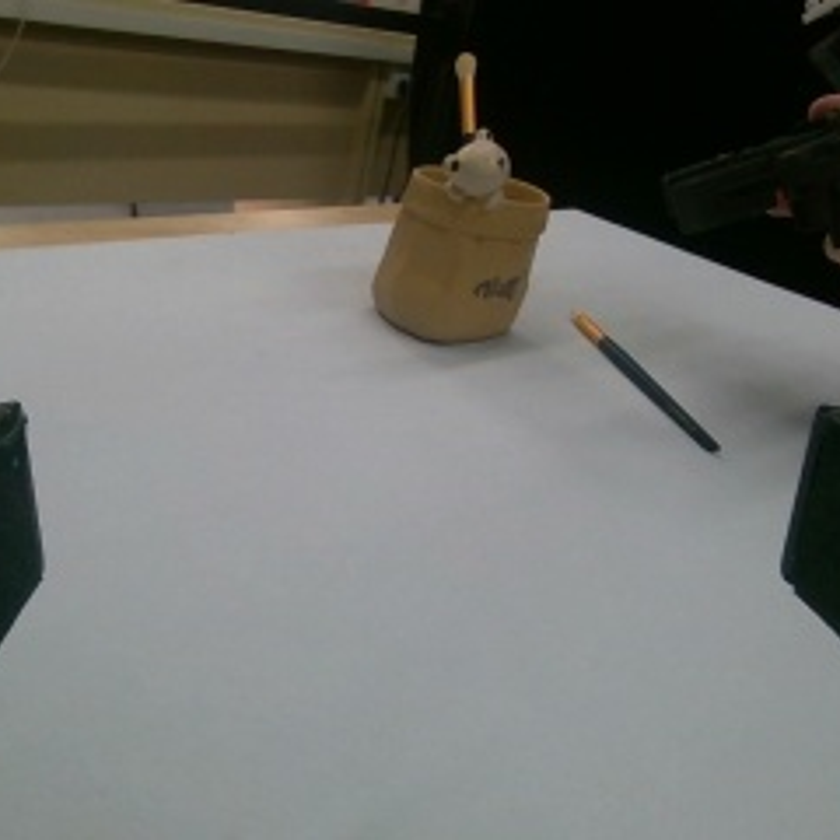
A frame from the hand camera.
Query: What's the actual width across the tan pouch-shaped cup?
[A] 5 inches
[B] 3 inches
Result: [B] 3 inches
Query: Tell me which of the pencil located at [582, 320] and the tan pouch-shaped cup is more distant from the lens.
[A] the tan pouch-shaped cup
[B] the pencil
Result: [B] the pencil
